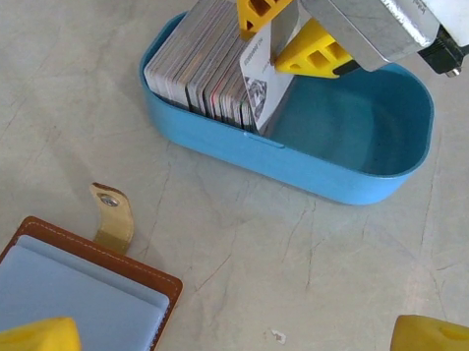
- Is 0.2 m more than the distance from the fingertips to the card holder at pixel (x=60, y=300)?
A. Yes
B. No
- A
